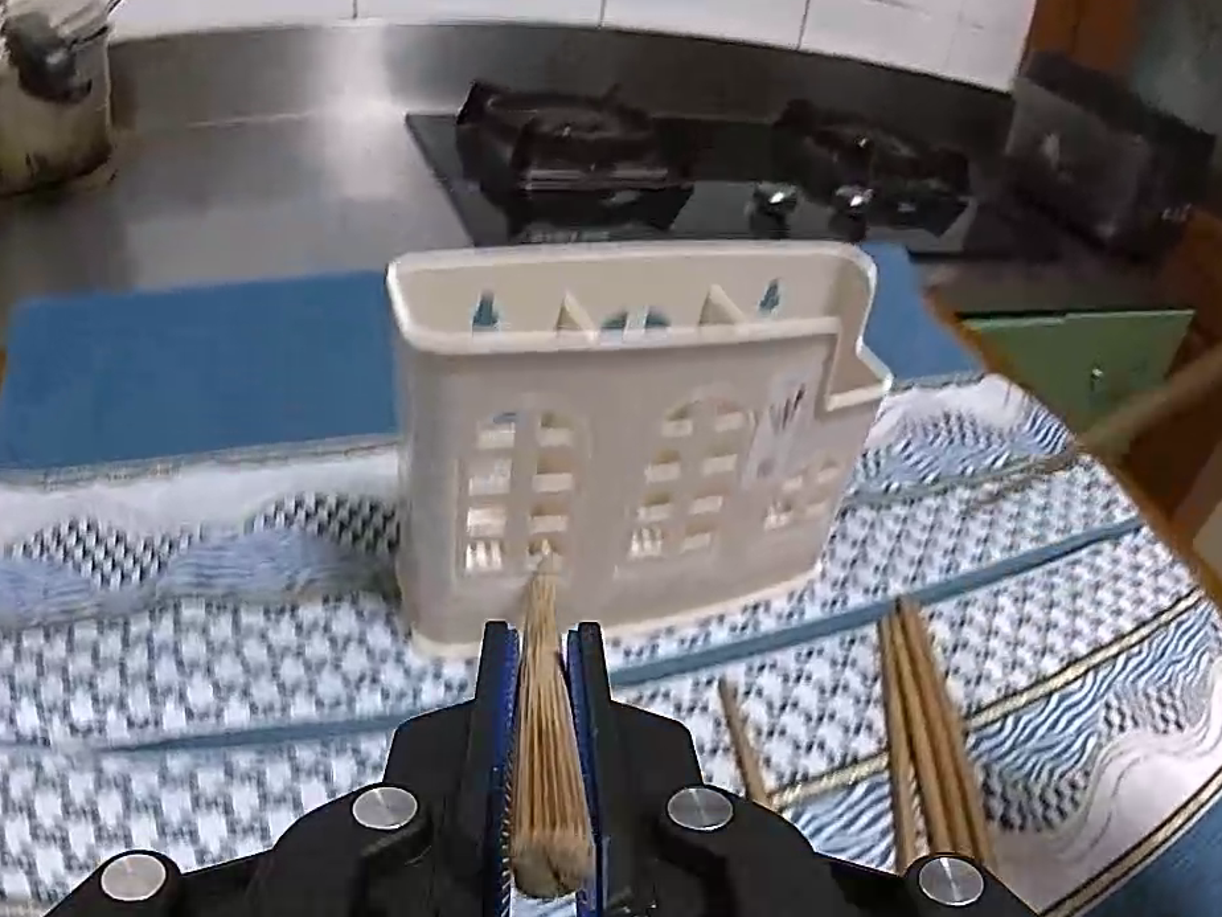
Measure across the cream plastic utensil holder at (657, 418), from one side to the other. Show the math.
Physical size ≈ 15.3 cm
Edge pixels: (634, 245), (649, 624)
Size in the image = √((649 - 634)² + (624 - 245)²) = 379 px
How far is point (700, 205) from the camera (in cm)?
79.3
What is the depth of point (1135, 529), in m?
0.41
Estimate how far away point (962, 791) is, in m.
0.28
